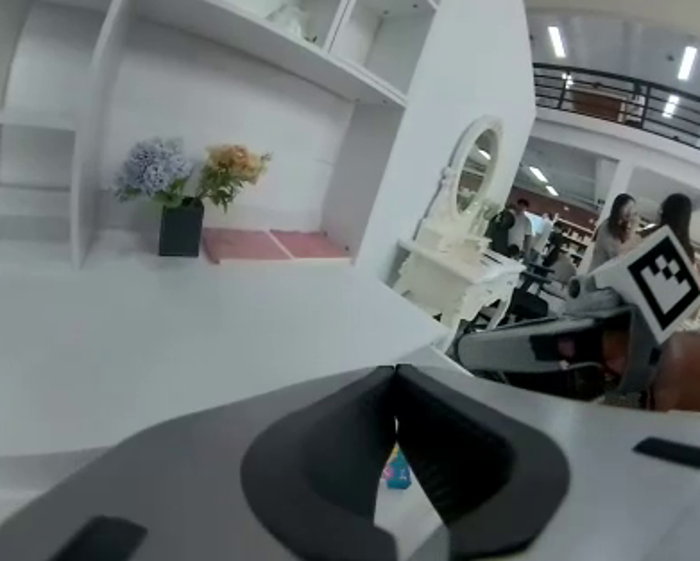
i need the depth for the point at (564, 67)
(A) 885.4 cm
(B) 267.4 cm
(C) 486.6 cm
(B) 267.4 cm
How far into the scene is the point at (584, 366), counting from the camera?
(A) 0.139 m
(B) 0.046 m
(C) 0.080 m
(A) 0.139 m
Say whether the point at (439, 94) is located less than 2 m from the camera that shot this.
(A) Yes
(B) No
(A) Yes
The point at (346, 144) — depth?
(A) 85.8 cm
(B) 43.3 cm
(A) 85.8 cm
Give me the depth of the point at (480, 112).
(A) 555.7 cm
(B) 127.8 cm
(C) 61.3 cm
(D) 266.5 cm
(B) 127.8 cm
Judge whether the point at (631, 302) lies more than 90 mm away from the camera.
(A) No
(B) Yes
(B) Yes
